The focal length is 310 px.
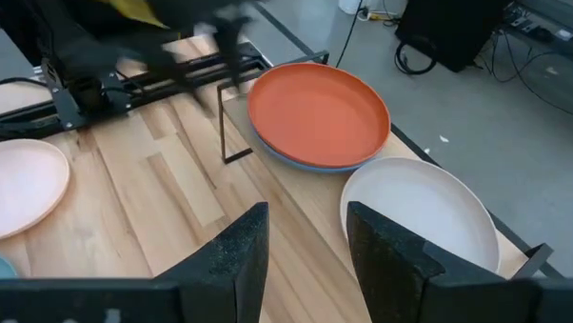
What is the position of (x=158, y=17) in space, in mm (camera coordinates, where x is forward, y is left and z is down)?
(228, 96, -108)

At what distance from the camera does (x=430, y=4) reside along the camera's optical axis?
7.215 feet

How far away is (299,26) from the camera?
2.56m

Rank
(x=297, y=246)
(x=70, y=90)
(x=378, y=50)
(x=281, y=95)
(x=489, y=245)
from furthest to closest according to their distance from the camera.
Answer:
(x=378, y=50), (x=70, y=90), (x=297, y=246), (x=281, y=95), (x=489, y=245)

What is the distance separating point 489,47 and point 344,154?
2.75 m

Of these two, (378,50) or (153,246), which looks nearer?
(153,246)

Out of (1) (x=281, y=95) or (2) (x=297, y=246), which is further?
(2) (x=297, y=246)

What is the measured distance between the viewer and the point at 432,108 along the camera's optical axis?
208.4 centimetres

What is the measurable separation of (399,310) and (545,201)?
2.17 meters

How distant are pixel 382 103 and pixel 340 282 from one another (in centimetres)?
27.7

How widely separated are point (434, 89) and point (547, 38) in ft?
3.04

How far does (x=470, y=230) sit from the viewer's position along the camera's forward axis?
1.222ft

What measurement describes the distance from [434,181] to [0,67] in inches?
101.83

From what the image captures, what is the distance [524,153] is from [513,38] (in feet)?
3.93

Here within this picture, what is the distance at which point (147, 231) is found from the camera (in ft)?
1.59

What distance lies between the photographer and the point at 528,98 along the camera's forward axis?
2258 mm

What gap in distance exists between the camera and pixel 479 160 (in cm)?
183.0

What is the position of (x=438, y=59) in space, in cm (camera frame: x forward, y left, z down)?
(239.2, -117.8, -79.0)

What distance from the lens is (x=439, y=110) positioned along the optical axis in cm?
207.6

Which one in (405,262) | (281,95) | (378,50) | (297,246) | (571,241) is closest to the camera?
(405,262)

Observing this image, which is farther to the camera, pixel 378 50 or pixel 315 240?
pixel 378 50

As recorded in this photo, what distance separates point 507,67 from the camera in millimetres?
2433

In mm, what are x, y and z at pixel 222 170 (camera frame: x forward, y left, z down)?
(572, 120, 16)
